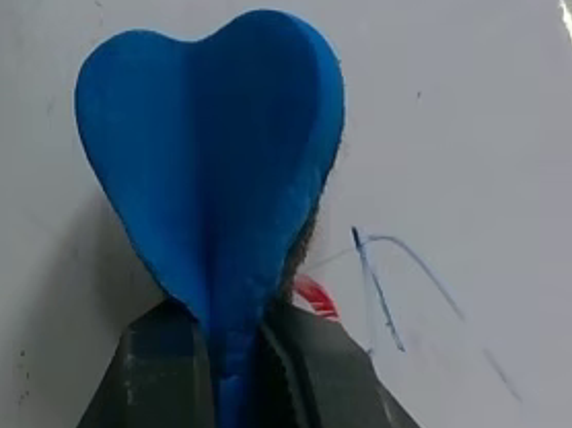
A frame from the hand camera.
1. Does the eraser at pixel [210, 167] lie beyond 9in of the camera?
no
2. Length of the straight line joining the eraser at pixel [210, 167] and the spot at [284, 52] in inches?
0.7
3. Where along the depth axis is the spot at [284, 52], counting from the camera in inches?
4.0
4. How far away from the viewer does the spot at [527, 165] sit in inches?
5.1
